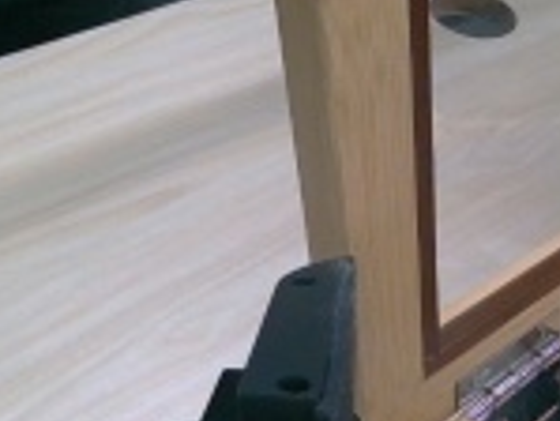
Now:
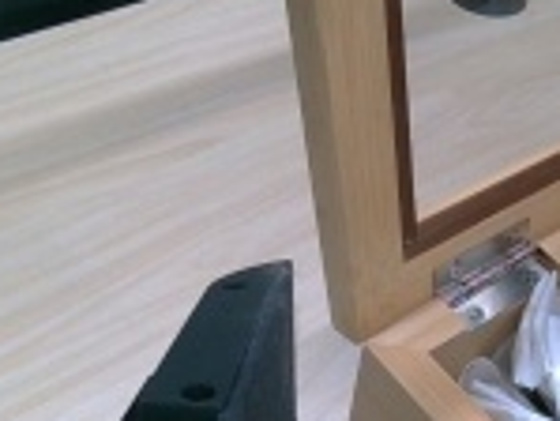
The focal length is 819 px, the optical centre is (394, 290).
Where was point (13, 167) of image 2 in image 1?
out of view
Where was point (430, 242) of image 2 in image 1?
[453, 353]
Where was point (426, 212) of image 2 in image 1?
[450, 313]
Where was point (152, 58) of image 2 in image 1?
[110, 93]
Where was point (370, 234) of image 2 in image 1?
[385, 346]
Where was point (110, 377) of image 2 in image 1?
out of view
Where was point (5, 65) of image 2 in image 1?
out of view
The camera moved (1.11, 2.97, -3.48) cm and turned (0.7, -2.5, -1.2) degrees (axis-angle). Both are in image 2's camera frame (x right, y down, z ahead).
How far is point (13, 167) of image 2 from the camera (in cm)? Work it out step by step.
Same point in image 1: out of view, so can't triangulate
Depth ~ 34.1 cm
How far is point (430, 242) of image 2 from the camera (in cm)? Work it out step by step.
Same point in image 1: (453, 353)
Lens distortion: small
Without the rotation = (453, 353) rotated by (-0.7, 2.5, 1.2) degrees = (488, 365)
Disparity in y = 365 - 242 = 123 px
Pixels from centre = 365 - 290 = 75 px
Depth = (focal length * move down - pixels from centre * move ahead) / disparity = (819 * 2.97 - 75 * (-3.48)) / 123 = (2432.43 - (-261)) / 123 = 2693.43 / 123 = 21.9 cm
